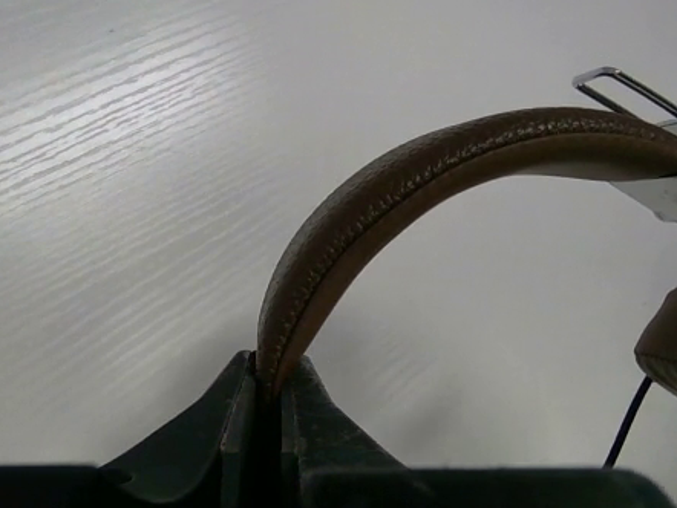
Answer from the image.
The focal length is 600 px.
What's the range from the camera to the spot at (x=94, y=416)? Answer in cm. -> ~19.9 centimeters
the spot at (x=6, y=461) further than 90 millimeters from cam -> yes
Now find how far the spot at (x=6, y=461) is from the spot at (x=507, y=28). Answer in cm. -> ~31.2 centimeters
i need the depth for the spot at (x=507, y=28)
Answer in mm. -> ~335 millimeters
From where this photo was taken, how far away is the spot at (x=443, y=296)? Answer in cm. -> ~28.6 centimeters
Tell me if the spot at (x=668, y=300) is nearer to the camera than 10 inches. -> yes
